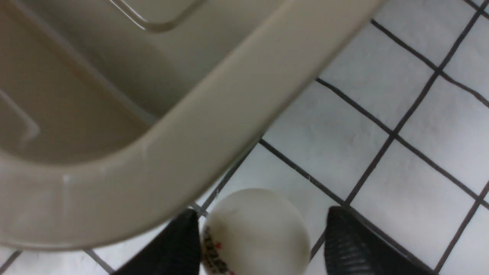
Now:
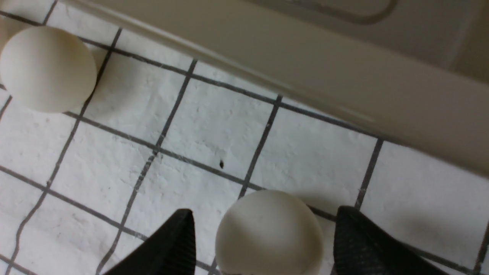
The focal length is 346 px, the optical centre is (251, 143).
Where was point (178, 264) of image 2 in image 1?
on the gripper
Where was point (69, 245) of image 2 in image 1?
out of view
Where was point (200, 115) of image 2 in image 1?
out of view
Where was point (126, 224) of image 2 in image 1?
out of view
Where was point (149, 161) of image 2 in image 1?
out of view
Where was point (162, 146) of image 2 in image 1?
out of view
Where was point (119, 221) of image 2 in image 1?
out of view
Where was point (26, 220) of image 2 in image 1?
out of view
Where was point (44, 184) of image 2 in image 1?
out of view
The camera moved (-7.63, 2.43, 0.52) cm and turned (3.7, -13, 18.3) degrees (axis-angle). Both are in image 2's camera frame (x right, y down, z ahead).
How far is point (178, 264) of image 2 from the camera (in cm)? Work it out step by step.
Same point in image 1: it moves with the camera, so can't triangulate
Depth ≈ 9.7 cm
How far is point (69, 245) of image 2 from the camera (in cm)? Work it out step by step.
Same point in image 1: out of view, so can't triangulate
Depth ≈ 16.6 cm
